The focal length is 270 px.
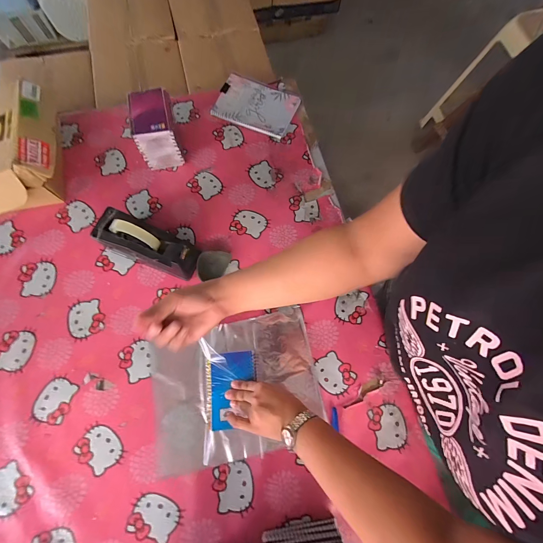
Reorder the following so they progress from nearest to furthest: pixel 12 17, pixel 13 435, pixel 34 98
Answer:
pixel 13 435 → pixel 34 98 → pixel 12 17

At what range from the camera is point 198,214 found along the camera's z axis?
0.668 metres

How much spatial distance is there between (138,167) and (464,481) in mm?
826

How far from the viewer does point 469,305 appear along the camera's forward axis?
208mm

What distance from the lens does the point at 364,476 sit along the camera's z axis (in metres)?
0.308

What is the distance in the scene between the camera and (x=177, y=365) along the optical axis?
555 mm

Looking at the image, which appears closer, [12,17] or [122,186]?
[122,186]

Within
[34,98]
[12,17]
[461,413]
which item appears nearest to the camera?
[461,413]

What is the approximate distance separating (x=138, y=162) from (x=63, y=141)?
0.686 ft

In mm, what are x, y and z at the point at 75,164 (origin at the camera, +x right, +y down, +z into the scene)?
(-500, -272, 684)

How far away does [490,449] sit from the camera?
207 mm

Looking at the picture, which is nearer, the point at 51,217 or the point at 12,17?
the point at 51,217

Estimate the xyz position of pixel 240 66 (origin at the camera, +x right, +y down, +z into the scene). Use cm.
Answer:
(-10.9, -73.5, 96.4)

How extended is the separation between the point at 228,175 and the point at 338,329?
1.540ft

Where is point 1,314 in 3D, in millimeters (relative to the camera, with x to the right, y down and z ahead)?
(-575, 92, 573)

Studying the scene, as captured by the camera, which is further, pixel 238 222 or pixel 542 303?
pixel 238 222

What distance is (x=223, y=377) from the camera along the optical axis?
50.6 centimetres

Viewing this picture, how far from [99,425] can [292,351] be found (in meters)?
0.404

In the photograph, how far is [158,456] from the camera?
50.7 cm

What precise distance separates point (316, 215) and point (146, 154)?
438 mm

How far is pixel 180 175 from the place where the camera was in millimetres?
700

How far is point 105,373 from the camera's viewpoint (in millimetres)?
547

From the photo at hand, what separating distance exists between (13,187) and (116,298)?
1.016ft
